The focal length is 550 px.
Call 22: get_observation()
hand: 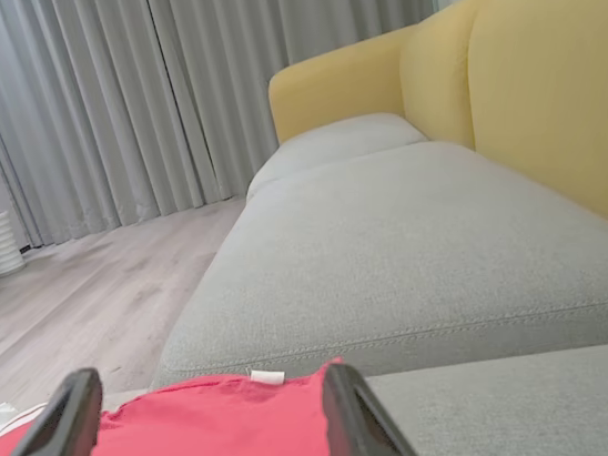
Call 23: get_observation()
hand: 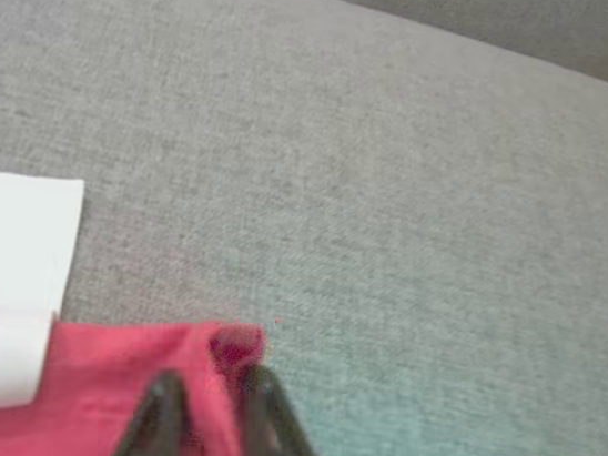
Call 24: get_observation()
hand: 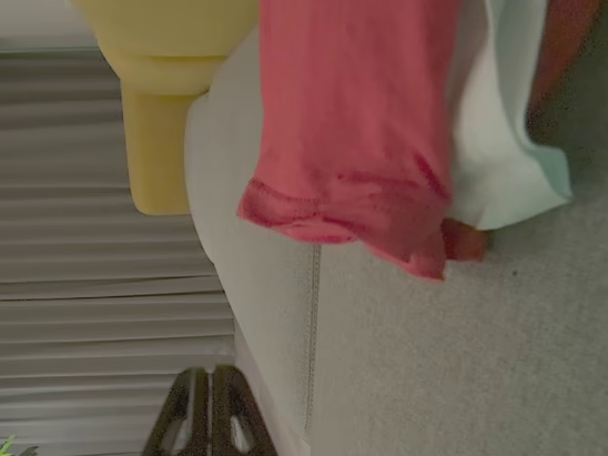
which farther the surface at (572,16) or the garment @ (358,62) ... The garment @ (358,62).
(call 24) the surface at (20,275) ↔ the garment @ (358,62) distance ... 3.9 m.
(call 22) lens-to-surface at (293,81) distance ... 2.9 m.
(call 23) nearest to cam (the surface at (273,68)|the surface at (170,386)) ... The surface at (170,386).
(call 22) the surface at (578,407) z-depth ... 0.3 m.
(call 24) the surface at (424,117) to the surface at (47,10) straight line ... 2.6 m.
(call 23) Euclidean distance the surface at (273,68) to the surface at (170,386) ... 0.1 m.
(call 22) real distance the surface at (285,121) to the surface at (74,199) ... 1.7 m.
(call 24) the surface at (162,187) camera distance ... 2.9 m.
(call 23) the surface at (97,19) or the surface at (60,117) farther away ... The surface at (97,19).
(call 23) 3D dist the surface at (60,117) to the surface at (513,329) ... 0.1 m.
